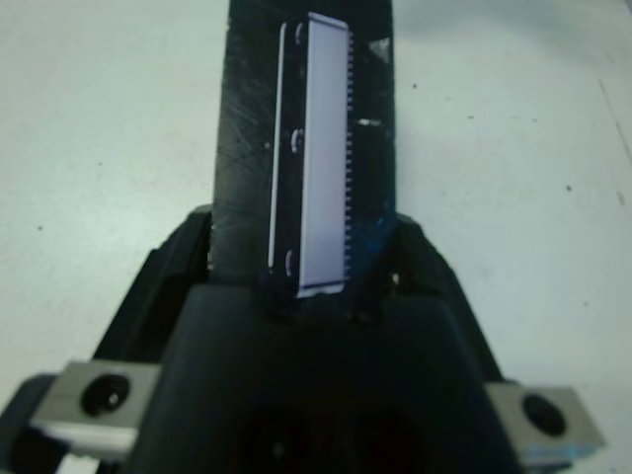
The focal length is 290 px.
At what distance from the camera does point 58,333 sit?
0.290ft

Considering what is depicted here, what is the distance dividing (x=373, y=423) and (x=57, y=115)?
0.139 metres

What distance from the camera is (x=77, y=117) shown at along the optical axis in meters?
0.107

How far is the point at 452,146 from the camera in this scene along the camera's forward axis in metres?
0.132

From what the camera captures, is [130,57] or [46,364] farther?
[130,57]

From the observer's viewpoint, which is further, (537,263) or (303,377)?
(537,263)

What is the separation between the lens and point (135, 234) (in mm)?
100

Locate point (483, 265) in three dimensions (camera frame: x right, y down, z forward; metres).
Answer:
(0.075, 0.011, 0.118)

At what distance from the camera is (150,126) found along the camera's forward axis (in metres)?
0.111

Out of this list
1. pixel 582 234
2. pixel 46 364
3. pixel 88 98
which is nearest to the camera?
pixel 46 364

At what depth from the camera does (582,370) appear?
0.373 feet

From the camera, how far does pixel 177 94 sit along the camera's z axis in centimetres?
11.6

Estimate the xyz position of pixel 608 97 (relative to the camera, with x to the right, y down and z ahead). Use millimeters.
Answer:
(180, -82, 161)

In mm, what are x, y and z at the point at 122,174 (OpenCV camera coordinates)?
(-63, -23, 104)

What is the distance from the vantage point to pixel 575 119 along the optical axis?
0.150 meters

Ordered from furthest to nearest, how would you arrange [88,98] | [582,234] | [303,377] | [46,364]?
[582,234]
[88,98]
[46,364]
[303,377]

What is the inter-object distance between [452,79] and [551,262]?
0.096 m

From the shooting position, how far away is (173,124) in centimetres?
11.2

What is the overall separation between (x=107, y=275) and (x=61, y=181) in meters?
0.038

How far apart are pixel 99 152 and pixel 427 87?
0.471 feet

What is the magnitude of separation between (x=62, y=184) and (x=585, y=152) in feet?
0.766

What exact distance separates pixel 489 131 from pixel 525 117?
0.086 ft

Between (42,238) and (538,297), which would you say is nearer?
(42,238)
